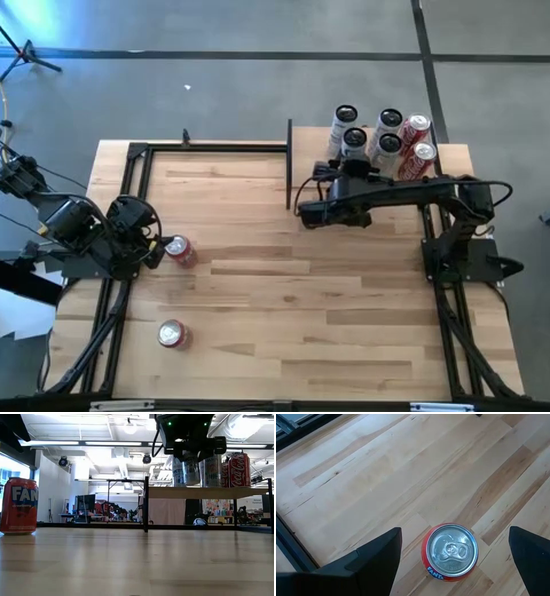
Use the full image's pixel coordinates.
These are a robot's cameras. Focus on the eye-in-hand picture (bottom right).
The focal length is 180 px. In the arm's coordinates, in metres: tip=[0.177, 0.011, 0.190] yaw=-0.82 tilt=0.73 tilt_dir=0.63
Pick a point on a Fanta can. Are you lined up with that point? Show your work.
Fanta can: at (449, 551)
Spot straight below the gripper: (441, 552)
Gap right in the picture ≈ 0.010 m
Gap up in the picture ≈ 0.002 m
Picture right, in the arm's axes = (cos(yaw), sin(yaw)) = (cos(-0.82), sin(-0.82)) = (0.682, -0.731)
Picture up, in the arm's axes = (-sin(yaw), cos(yaw)) = (0.731, 0.682)
Move = gap right × picture right + gap up × picture up = 0.010 × (0.682, -0.731) + 0.002 × (0.731, 0.682) = (0.008, -0.006) m
Goal = tip + move = (0.177, 0.011) + (0.008, -0.006) = (0.185, 0.005) m
Length of the move = √(0.008² + (-0.006)²) = 0.010 m
Lined up (within 0.02 m)? 0.010 < 0.02, so yes
